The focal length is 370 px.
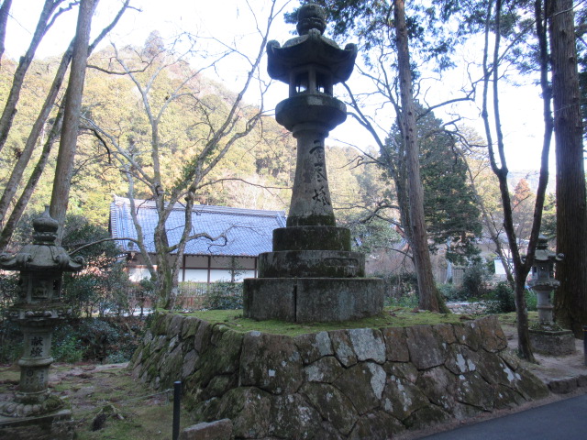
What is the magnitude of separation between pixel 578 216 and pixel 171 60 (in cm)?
1016

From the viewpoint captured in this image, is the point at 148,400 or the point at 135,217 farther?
the point at 135,217

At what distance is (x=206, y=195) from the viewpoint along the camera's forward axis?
21609 mm

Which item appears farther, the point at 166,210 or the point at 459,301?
the point at 459,301

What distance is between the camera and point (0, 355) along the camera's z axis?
6.43m

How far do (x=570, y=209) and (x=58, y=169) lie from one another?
9477mm

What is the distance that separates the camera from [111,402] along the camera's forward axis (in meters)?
3.76

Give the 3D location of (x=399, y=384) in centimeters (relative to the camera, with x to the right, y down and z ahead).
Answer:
(97, 151, 341)

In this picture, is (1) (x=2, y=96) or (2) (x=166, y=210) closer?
(2) (x=166, y=210)

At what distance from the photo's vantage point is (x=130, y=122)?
14391 mm

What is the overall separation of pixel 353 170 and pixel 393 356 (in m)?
31.1

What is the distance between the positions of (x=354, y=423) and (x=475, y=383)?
1571 millimetres

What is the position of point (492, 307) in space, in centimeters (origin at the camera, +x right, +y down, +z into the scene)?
(699, 307, 1300)

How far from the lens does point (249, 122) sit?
9086 millimetres

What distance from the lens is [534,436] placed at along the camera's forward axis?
10.2ft

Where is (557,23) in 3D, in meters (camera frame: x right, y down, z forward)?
(5.69, -4.25, 8.01)

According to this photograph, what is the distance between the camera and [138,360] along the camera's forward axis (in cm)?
532

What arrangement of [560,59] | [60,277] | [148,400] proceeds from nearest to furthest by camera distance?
1. [60,277]
2. [148,400]
3. [560,59]

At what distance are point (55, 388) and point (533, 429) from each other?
4.95 m

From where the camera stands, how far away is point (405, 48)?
26.3 feet

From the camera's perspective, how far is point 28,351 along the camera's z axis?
3.00 m

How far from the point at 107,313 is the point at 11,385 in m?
4.70

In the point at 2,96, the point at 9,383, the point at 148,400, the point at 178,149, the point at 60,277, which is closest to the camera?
the point at 60,277
